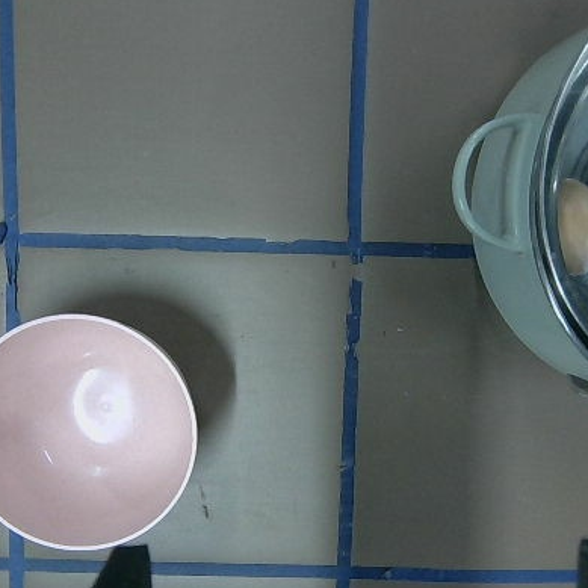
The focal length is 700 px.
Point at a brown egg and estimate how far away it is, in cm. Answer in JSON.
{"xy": [581, 215], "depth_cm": 40.9}
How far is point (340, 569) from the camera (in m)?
0.51
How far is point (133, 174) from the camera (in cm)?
48.0
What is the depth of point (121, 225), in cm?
48.4
